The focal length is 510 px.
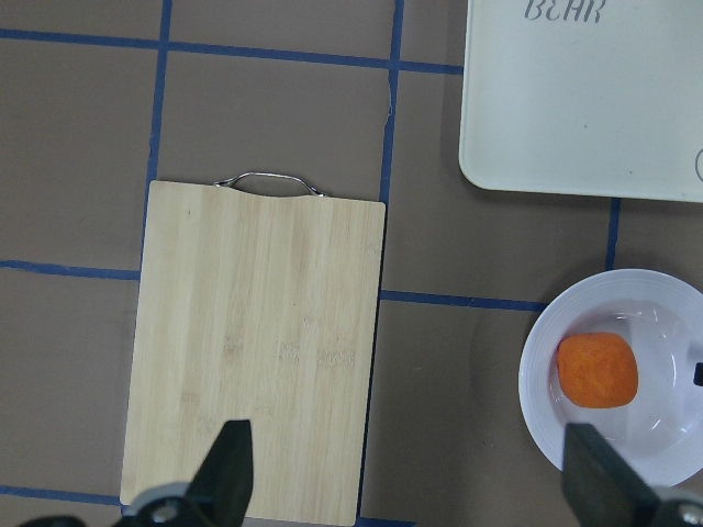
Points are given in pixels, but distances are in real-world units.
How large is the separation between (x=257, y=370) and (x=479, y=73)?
38.2cm

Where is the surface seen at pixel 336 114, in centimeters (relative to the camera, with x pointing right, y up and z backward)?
(-1.8, 15.7, -52.8)

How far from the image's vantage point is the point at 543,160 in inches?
20.77

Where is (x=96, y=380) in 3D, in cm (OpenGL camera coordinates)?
(-26.9, -12.0, -52.9)

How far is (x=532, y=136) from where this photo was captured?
52.7 cm

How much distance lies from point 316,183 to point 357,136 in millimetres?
65

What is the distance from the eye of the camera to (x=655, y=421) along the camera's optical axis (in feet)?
1.719

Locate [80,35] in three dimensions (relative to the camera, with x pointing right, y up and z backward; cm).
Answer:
(-28.4, 23.9, -52.7)

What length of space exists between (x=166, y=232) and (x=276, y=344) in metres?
0.159

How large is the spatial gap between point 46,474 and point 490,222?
533 mm

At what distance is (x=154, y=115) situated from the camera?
20.78 inches

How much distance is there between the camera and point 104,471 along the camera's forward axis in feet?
1.740

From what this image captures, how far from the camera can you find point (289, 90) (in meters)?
0.528

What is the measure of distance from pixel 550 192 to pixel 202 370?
40.1 centimetres

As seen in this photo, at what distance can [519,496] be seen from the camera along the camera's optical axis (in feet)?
1.748

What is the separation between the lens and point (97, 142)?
0.528 meters

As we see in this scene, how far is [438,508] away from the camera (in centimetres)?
53.2

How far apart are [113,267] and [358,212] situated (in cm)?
26.0
